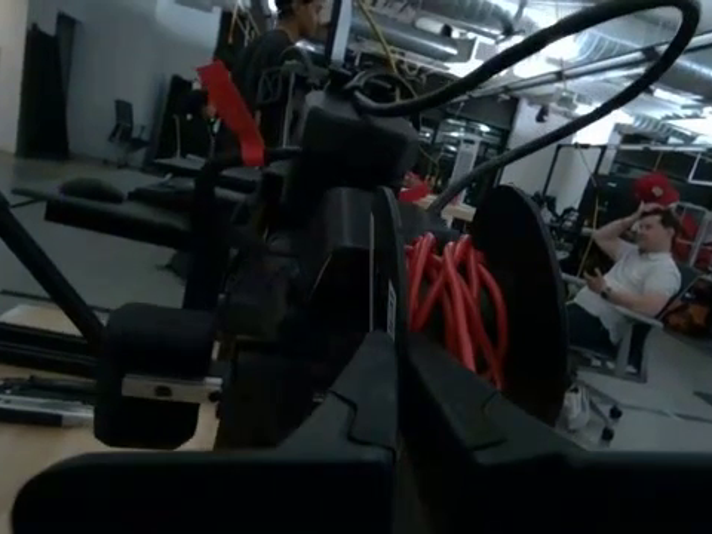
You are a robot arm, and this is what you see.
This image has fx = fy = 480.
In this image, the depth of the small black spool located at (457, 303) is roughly 0.125 metres.
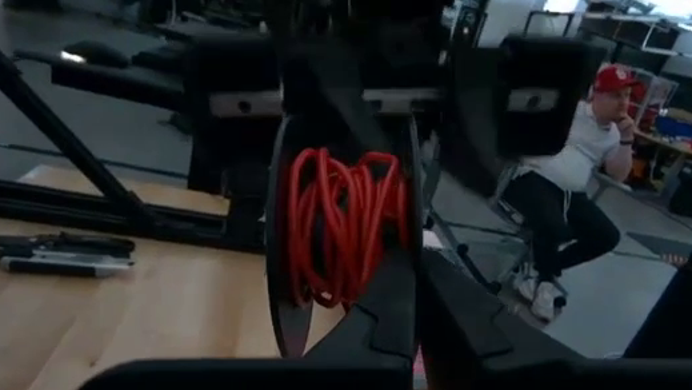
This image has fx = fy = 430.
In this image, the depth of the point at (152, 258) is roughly 0.611 metres.
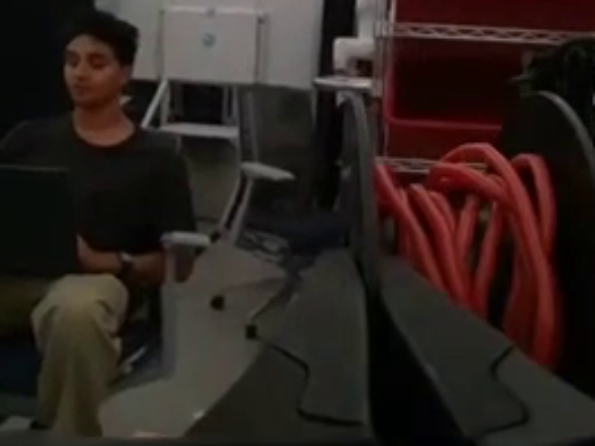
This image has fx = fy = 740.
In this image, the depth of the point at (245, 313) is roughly 3.303 metres.
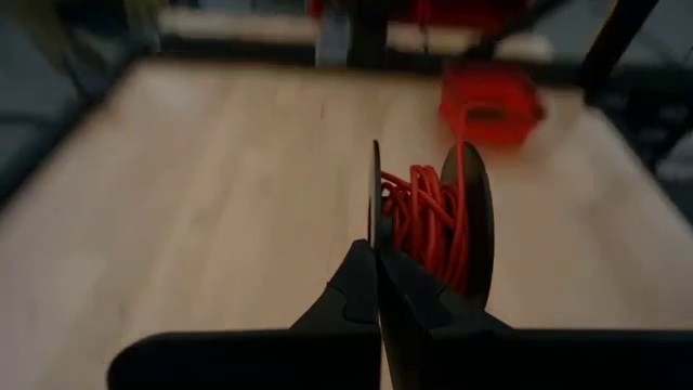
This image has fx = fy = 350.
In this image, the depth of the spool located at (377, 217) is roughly 0.107 metres.
